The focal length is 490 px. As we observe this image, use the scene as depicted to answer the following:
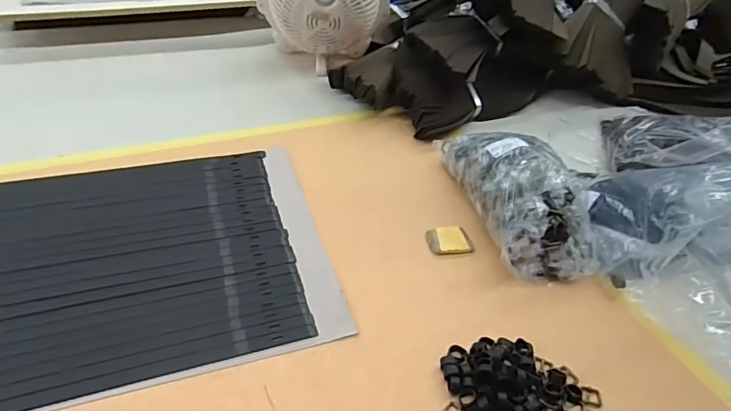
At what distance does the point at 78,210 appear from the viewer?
0.651 metres

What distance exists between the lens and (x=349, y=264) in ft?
2.005

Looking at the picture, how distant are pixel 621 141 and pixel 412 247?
426 mm

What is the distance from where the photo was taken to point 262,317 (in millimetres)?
544

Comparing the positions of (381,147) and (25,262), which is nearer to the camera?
(25,262)

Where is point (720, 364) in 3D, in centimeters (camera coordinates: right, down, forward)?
(38.9, 17.4, 53.8)

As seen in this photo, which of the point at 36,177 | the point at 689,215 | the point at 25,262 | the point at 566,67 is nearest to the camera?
the point at 689,215

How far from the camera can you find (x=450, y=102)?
861 mm

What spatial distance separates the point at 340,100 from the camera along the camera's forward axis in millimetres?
938

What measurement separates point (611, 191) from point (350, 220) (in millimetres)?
350

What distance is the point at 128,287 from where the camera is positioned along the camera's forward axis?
56.6cm

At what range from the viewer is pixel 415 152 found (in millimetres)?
800

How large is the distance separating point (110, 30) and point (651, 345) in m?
1.155

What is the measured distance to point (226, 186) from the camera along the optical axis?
0.706m

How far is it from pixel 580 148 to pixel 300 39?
56.1cm

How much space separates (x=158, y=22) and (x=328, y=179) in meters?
0.682

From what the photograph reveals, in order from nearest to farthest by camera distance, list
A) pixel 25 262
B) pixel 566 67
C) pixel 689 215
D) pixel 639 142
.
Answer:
pixel 689 215 < pixel 25 262 < pixel 639 142 < pixel 566 67

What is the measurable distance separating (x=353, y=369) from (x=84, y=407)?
25.3cm

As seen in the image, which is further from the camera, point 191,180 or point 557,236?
point 191,180

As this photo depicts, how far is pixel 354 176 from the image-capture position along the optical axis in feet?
2.467

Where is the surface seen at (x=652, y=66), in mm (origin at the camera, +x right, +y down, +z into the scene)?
(589, -285, 1007)

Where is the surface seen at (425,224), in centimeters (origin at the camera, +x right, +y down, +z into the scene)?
(8.4, 2.6, 68.2)

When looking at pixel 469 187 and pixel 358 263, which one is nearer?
pixel 358 263
